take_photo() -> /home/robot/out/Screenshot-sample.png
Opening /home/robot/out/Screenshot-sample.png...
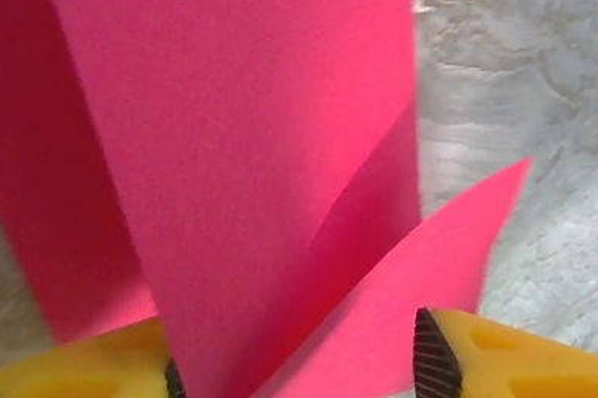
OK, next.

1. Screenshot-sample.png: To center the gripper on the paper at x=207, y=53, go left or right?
left
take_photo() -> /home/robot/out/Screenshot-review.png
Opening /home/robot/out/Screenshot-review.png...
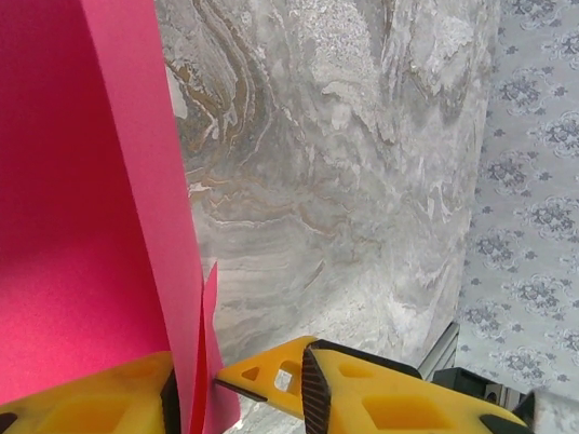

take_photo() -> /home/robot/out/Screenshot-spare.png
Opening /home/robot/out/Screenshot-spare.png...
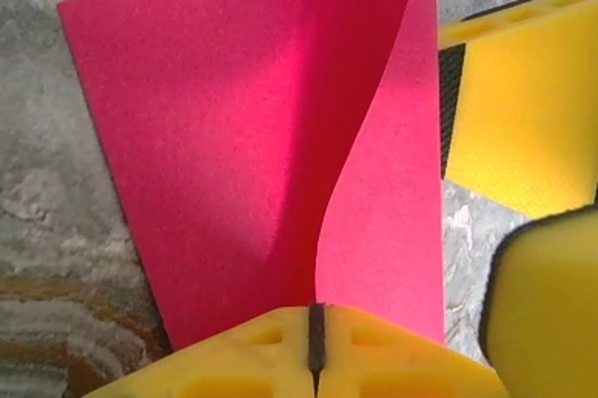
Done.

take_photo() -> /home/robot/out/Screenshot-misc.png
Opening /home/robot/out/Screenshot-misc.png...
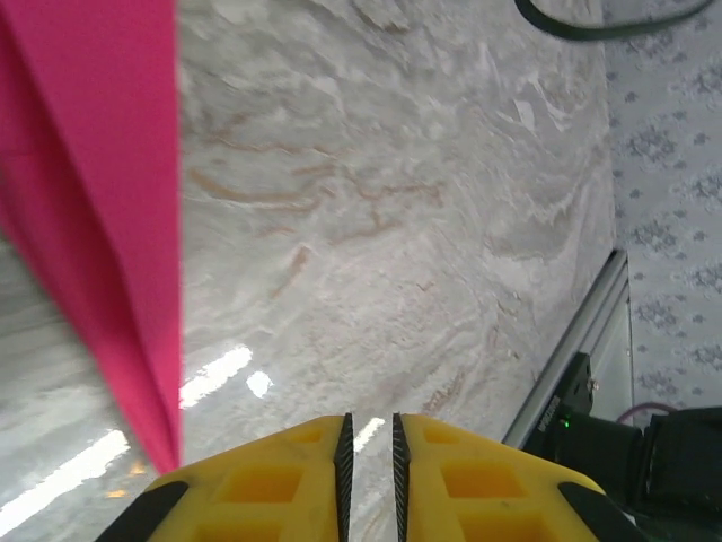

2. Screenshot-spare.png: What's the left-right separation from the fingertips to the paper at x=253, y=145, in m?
0.009 left
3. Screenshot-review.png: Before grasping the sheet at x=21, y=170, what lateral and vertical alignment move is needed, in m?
0.053 left; 0.038 up
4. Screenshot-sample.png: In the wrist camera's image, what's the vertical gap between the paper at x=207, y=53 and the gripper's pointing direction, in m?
0.038 up
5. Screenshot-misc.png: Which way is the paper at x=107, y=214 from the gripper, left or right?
left
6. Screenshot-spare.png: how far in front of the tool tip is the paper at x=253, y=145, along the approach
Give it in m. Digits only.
0.011
